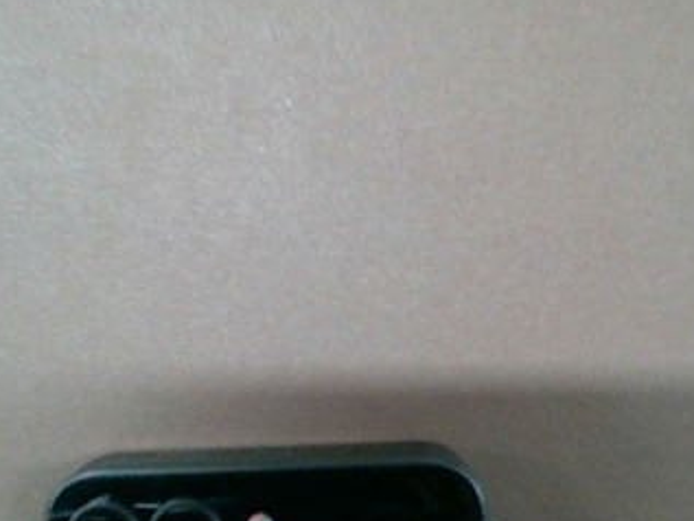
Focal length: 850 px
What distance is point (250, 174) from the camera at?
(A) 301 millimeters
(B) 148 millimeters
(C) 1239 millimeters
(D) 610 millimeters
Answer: (B)
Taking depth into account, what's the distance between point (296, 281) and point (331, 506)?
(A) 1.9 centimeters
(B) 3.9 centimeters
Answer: (B)
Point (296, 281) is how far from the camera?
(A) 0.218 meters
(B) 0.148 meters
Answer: (B)
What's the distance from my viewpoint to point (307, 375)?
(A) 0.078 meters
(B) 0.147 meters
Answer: (B)
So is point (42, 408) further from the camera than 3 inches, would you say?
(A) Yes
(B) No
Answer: (A)
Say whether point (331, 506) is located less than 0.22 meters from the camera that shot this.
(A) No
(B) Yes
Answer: (B)
